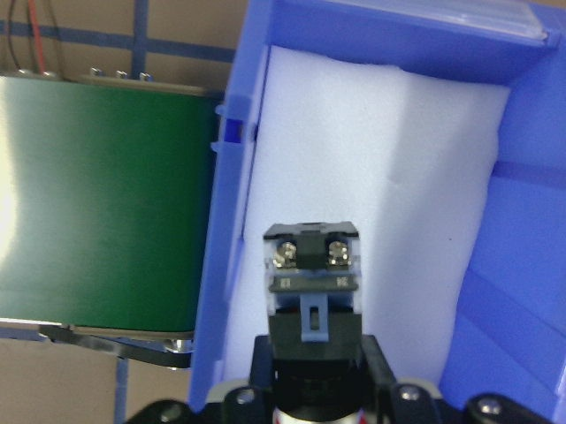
### Determine whether the spot at (345, 48) is located at a distance greater than 50 cm from the camera.
No.

### How much distance separates the camera from the spot at (276, 118)?
28.2 cm.

### quick q: the spot at (95, 299) under 13 cm from the cam?
No.

### How far is the spot at (478, 180) located from the spot at (345, 48)?
13.4 cm.

### Find the real distance, not the image one, between the spot at (276, 118) and the spot at (481, 246).
17.4 cm.

### the depth at the spot at (131, 65)?
30.0 cm.

